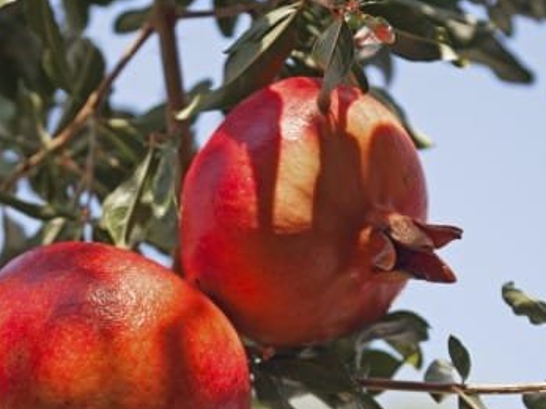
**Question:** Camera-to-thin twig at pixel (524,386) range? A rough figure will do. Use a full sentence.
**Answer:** From where the picture was taken, the thin twig at pixel (524,386) is about 561 millimeters away.

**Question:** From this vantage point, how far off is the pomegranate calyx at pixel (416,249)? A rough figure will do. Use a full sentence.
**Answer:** Looking through the camera, the pomegranate calyx at pixel (416,249) is about 538 millimeters away.

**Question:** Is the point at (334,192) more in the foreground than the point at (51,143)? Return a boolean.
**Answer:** True

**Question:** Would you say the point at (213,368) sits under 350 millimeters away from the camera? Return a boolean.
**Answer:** False

